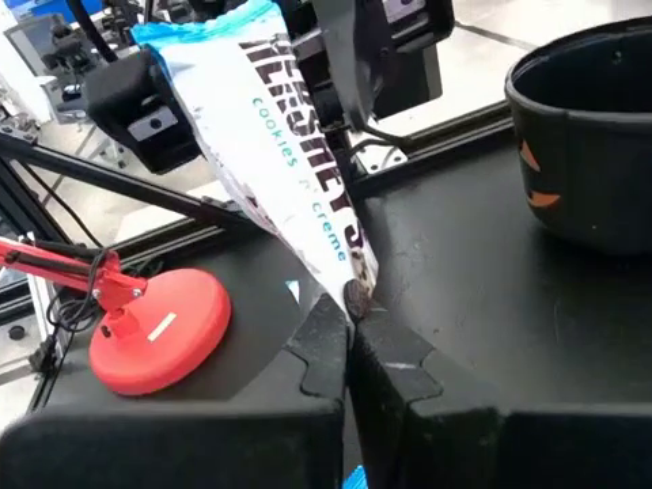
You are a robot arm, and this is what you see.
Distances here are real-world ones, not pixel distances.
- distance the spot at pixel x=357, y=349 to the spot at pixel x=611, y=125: 26 cm.
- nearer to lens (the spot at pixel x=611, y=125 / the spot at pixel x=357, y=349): The spot at pixel x=357, y=349.
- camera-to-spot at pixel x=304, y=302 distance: 43 cm.
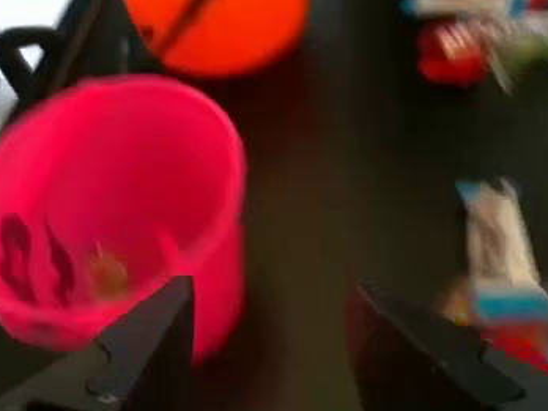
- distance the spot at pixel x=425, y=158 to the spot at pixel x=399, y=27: 15 cm.
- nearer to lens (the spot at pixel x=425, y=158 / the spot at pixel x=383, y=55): The spot at pixel x=425, y=158.
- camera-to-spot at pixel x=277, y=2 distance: 39 cm.
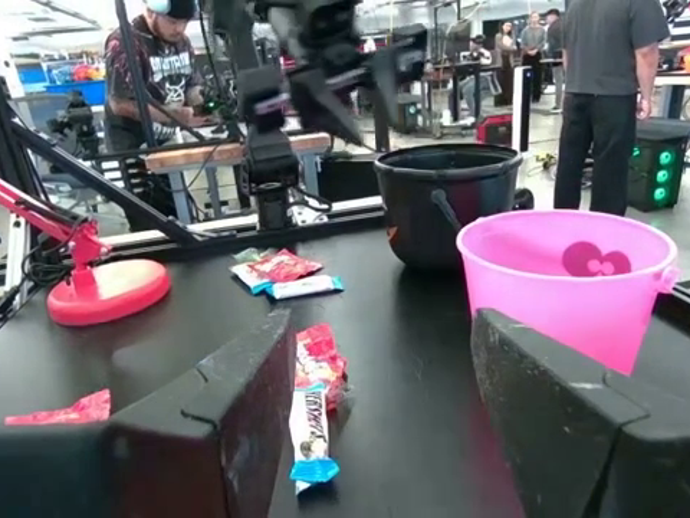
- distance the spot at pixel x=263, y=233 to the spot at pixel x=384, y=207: 25 cm.
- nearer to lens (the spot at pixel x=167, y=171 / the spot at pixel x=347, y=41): The spot at pixel x=347, y=41.
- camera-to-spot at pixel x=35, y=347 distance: 51 cm.
